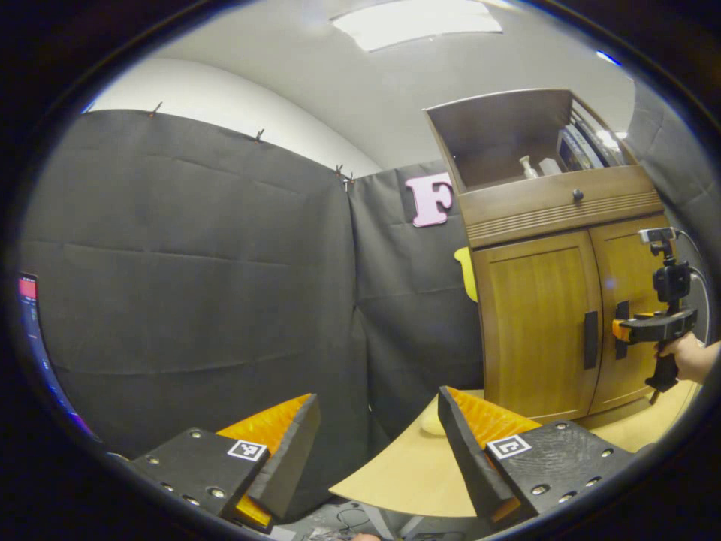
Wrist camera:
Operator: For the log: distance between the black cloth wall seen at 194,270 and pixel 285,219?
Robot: Roughly 58.2 cm
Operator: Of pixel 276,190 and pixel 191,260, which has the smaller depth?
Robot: Pixel 191,260
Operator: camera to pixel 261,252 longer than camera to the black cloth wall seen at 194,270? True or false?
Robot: True
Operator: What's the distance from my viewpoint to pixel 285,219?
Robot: Roughly 122.7 cm
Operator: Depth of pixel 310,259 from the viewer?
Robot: Roughly 126.5 cm
